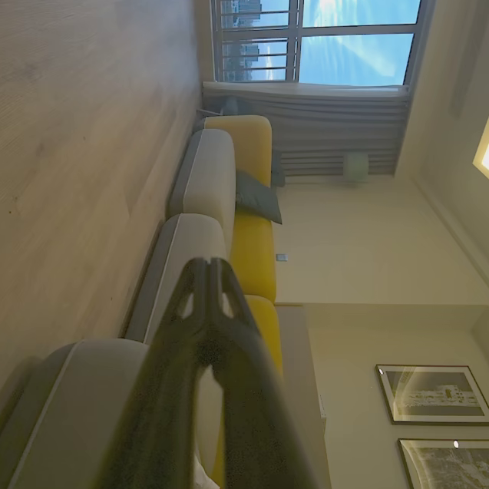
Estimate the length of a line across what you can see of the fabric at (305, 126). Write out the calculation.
True size ≈ 92.4 cm
Opposite edges: (304, 174), (307, 84)
Apparent size = √((307 - 304)² + (174 - 84)²) = 90 px
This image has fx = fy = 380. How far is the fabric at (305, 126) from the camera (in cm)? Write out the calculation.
Distance from the camera = focal length × true size / apparent size = 380 × 92.4 / 90 = 390.1 cm
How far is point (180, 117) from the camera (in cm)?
268.5
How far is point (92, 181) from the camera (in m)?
1.195
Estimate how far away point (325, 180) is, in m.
4.125
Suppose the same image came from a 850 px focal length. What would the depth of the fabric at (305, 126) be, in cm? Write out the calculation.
Distance from the camera = focal length × true size / apparent size = 850 × 92.4 / 90 = 872.7 cm
